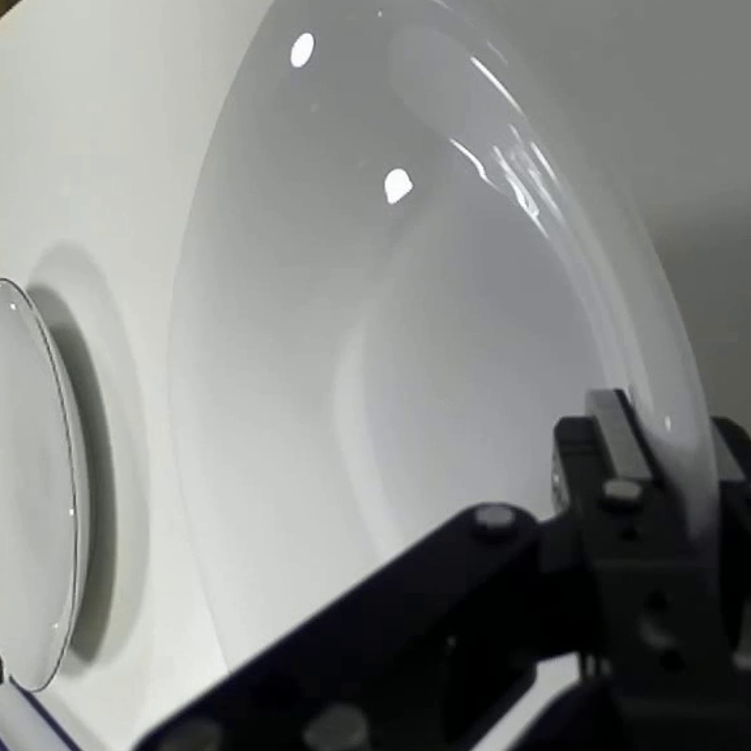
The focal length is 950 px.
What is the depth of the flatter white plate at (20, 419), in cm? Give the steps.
True span ~ 22.9 cm
Edges: (4, 280), (44, 686)
Span in pixels = sqrt((44 - 4)**2 + (686 - 280)**2) = 408 px
Depth = focal length * true span / span in pixels = 950 * 22.9 / 408 = 53.3 cm
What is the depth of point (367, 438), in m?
0.27
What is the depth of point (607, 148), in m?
0.23
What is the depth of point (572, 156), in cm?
16.3
